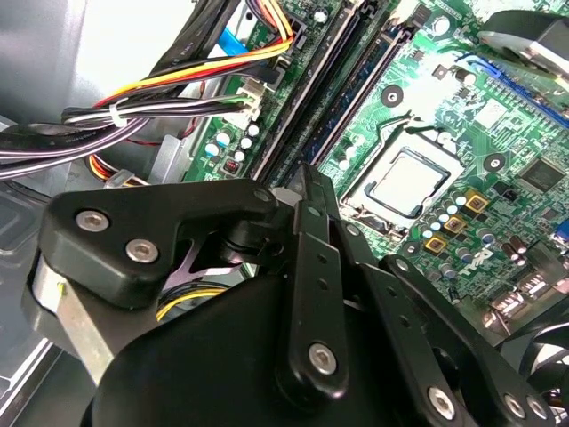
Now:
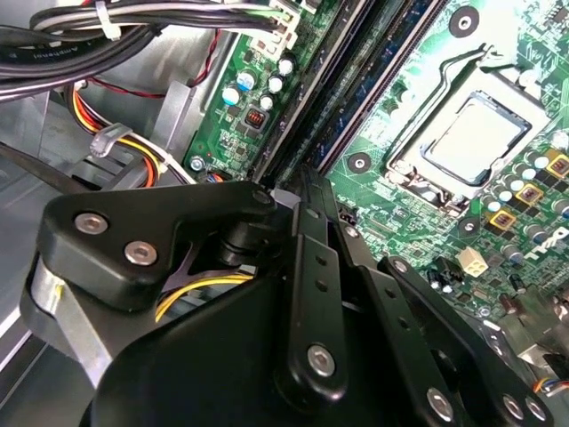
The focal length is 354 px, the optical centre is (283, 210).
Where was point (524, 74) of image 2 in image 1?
[441, 134]
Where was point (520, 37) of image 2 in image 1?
[436, 107]
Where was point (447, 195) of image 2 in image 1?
[390, 224]
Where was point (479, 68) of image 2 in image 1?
[406, 130]
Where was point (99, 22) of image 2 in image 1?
[111, 118]
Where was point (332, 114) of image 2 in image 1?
[293, 162]
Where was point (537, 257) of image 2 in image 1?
[469, 273]
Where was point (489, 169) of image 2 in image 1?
[421, 205]
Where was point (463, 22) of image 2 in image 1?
[391, 96]
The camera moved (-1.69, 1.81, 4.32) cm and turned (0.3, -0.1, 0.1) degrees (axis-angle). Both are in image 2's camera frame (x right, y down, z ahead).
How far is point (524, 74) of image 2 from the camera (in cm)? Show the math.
In image 1: (441, 134)
Lens distortion: small
With the camera's turn undone = (441, 134) rotated by (-0.3, 0.1, -0.1) degrees = (441, 136)
Shift in x = 441 - 524 = -83 px
Pixels from centre = 441 - 283 = 158 px
Depth = (focal length · move right - pixels from centre · move ahead) / shift = (354 · (-1.69) - 158 · 4.32) / (-83) = (-598.26 - 682.56) / (-83) = -1280.82 / (-83) = 15.4 cm
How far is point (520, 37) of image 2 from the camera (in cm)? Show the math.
In image 1: (436, 107)
Lens distortion: small
With the camera's turn undone = (436, 107) rotated by (-0.3, 0.1, -0.1) degrees = (436, 109)
Shift in x = 436 - 520 = -84 px
Pixels from centre = 436 - 283 = 153 px
Depth = (focal length · move right - pixels from centre · move ahead) / shift = (354 · (-1.69) - 153 · 4.32) / (-84) = (-598.26 - 660.96) / (-84) = -1259.22 / (-84) = 15.0 cm
